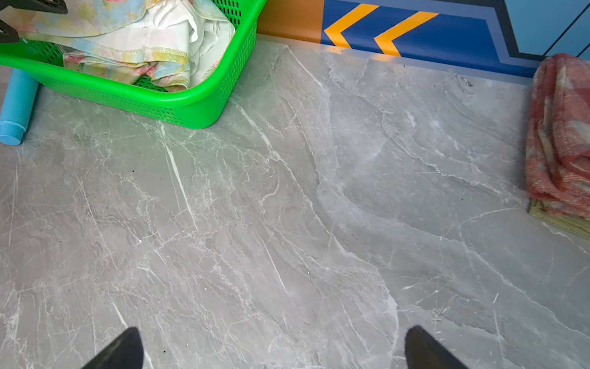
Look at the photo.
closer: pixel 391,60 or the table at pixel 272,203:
table at pixel 272,203
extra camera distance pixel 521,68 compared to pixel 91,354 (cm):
18.1
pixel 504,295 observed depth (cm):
29.6
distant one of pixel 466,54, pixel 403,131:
pixel 466,54
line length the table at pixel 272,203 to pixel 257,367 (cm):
16.4
